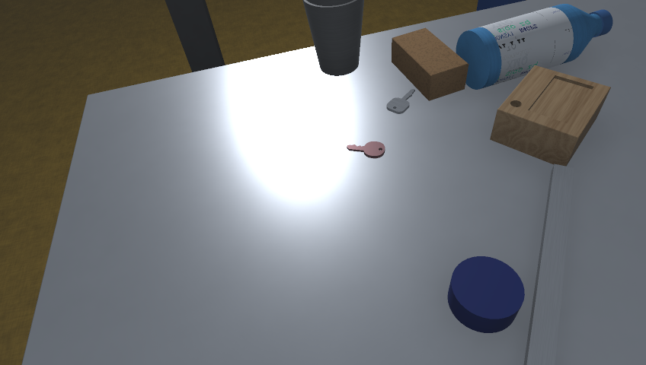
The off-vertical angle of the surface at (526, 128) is 0 deg.
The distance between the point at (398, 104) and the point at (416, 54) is 67 mm.
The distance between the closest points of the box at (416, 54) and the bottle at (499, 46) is 8 mm.
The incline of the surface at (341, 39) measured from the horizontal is 83 deg.
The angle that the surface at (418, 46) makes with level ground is 0 deg.
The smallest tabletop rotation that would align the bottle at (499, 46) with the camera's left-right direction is 19 deg.
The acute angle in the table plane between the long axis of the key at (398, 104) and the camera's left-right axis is 50 deg.
